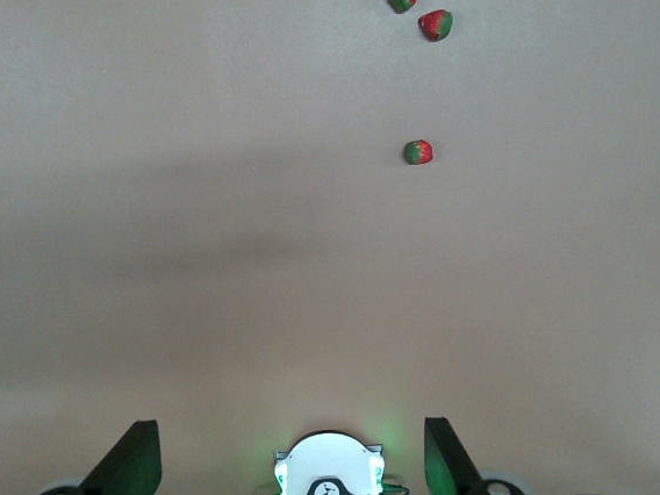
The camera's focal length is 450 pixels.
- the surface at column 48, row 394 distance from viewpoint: 717 millimetres
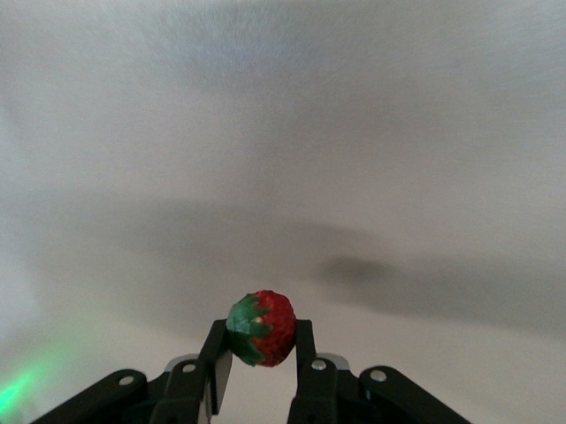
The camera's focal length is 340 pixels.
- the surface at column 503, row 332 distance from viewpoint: 172 millimetres
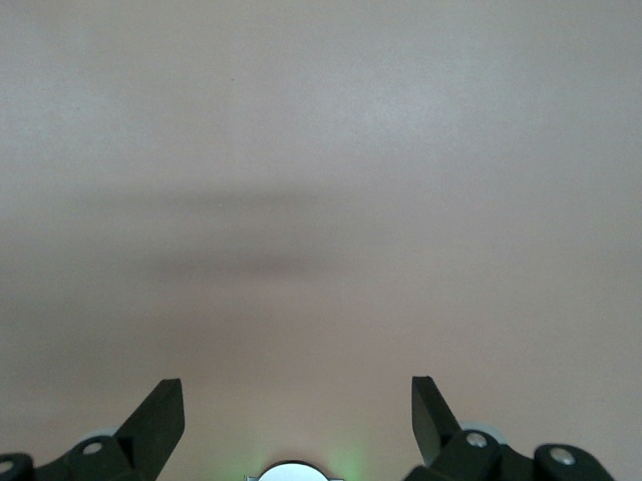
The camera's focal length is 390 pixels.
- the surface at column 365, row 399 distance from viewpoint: 683 millimetres
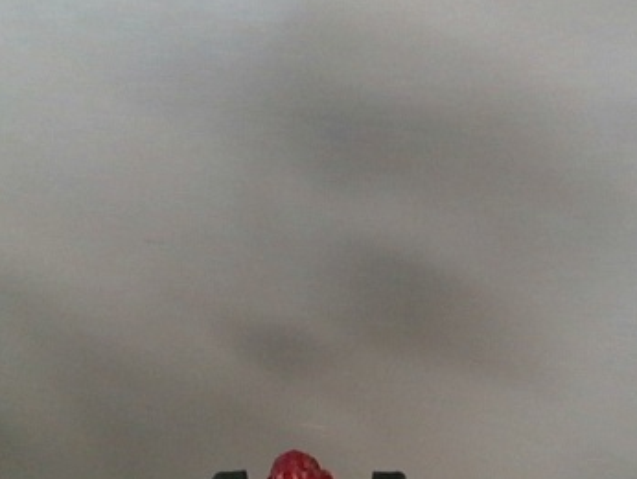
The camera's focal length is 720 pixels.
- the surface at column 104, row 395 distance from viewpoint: 322 millimetres
